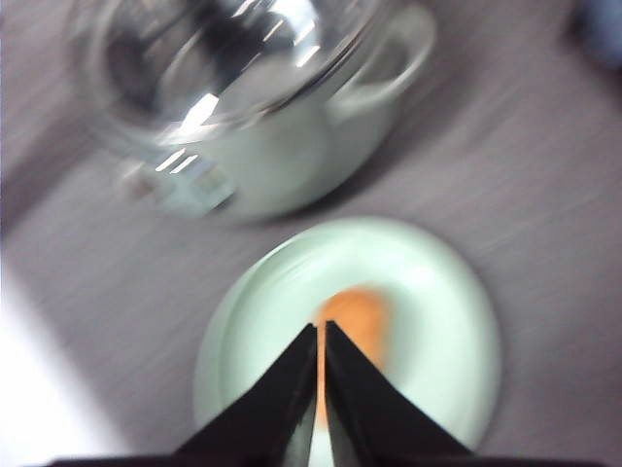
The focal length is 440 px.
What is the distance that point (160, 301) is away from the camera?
385 mm

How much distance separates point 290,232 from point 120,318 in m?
0.167

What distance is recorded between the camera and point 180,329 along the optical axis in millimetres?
371

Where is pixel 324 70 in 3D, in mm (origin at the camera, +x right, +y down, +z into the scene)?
(3, -97, 265)

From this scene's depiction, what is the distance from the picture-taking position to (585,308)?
313 millimetres

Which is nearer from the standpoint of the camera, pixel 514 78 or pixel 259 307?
pixel 259 307

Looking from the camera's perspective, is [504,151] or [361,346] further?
[504,151]

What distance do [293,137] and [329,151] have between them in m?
0.038

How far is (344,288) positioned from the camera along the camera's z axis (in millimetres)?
349

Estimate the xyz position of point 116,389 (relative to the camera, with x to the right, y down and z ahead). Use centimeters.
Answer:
(-16.6, 12.9, 36.1)

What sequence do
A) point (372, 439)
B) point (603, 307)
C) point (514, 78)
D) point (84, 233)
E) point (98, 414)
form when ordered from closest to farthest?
point (372, 439) < point (603, 307) < point (98, 414) < point (514, 78) < point (84, 233)

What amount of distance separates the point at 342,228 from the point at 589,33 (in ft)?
0.892

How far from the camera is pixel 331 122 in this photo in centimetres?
29.4

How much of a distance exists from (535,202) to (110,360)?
14.65 inches

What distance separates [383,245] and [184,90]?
0.241m

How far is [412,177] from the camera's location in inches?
15.01

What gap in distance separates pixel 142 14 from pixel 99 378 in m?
0.311

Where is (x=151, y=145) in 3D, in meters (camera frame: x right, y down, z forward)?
(-0.109, -0.056, 0.287)

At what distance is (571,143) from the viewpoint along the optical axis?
1.188ft

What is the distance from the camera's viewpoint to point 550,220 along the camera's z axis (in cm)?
34.2

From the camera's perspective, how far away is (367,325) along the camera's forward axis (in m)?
0.284

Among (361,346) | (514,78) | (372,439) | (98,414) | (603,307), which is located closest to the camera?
(372,439)
